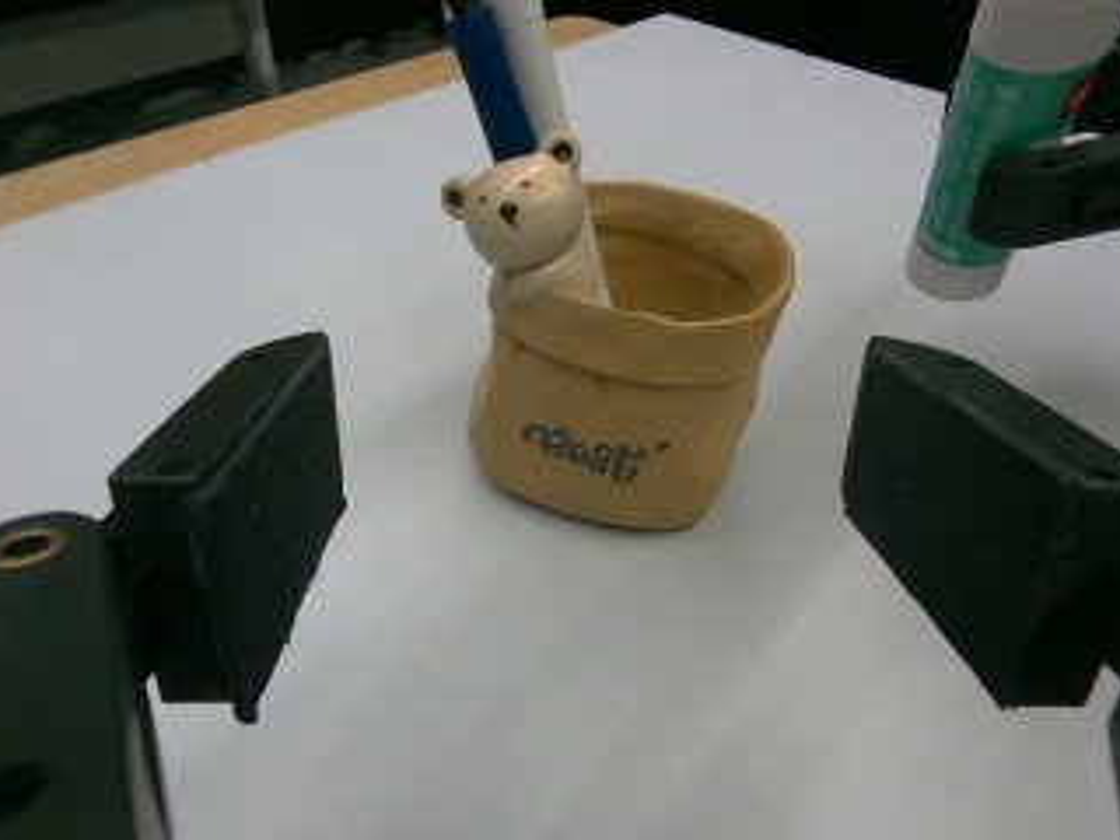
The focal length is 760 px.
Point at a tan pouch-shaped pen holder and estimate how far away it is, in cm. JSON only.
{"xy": [614, 397], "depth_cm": 18.9}
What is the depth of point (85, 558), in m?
0.07
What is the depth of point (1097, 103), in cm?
18.3
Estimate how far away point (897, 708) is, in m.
0.19
